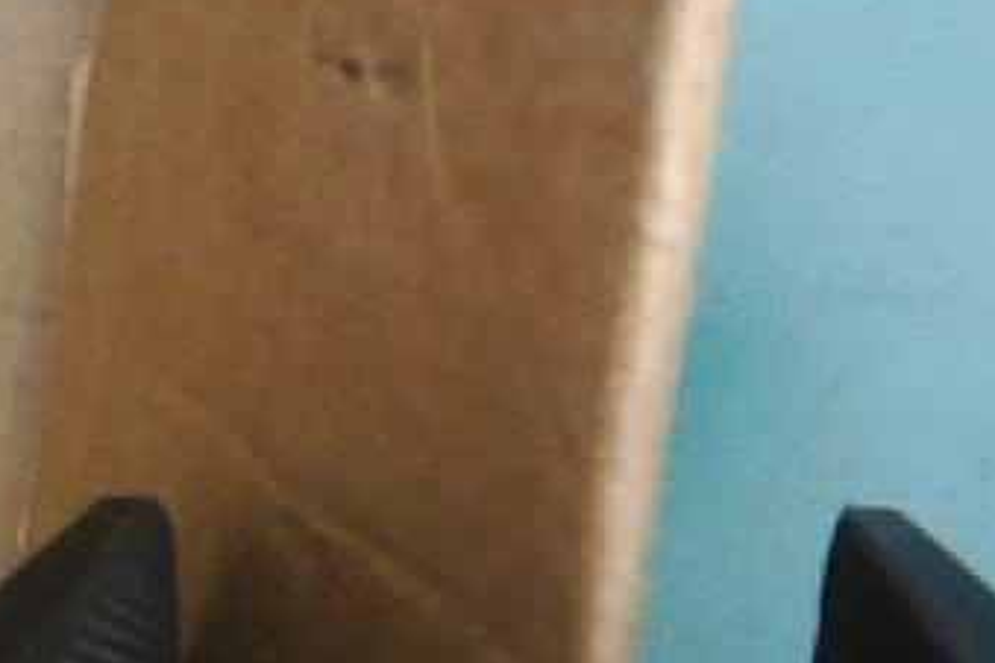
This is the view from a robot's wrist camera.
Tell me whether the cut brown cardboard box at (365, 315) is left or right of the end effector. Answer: left
